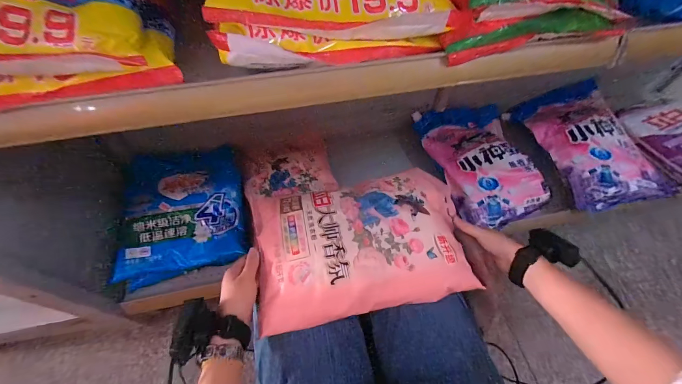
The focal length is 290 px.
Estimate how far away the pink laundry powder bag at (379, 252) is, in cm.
46.7
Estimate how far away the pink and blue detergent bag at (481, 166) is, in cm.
83.7
